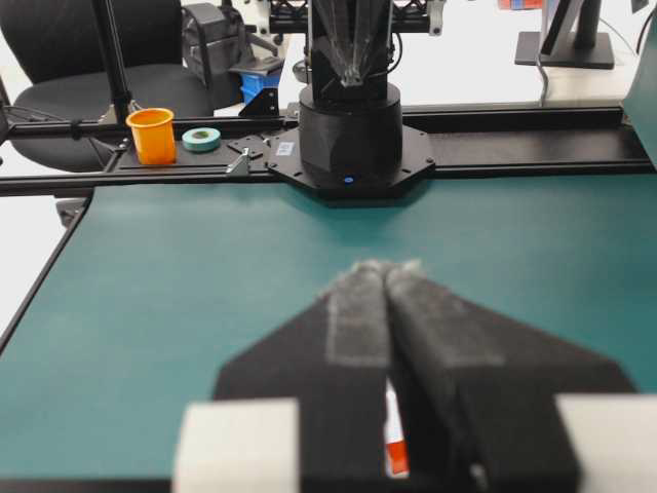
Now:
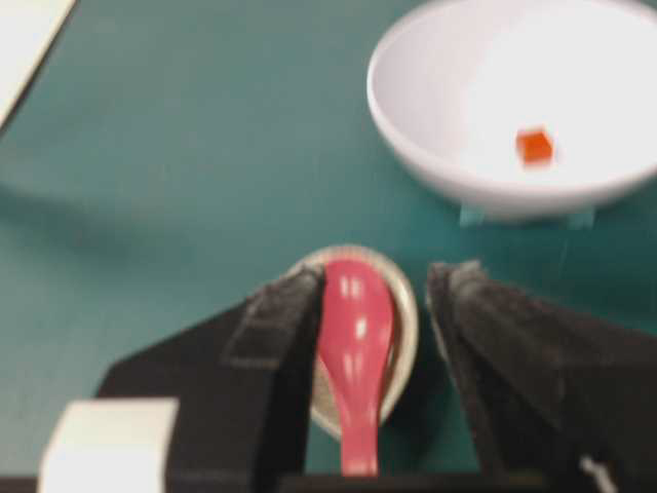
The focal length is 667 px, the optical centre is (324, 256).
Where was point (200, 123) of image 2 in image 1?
[127, 418]
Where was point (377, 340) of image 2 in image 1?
out of view
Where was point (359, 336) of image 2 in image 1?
out of view
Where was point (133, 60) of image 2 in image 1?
[73, 354]
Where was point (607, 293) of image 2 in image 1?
out of view
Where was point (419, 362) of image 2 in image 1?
out of view
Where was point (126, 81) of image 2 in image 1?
[65, 375]
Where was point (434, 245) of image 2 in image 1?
out of view
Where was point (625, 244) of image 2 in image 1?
out of view
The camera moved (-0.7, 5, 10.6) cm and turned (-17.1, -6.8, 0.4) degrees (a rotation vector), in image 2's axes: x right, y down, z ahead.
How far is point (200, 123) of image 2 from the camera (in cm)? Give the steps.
Match in image 1: (127, 418)
Lens distortion: small
Without the rotation = (127, 418) rotated by (17.1, 6.8, -0.4) degrees = (215, 215)
Parallax in y = 215 - 123 = 92 px
Pixels from centre = 215 - 256 = -41 px
Depth = (focal length * move down - pixels from centre * move ahead) / parallax = (667 * 5 - (-41) * 10.6) / 92 = (3335 - (-434.6)) / 92 = 3769.6 / 92 = 41.0 cm
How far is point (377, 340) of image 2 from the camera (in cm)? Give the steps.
Match in image 1: out of view, so can't triangulate
Depth ~ 27.3 cm
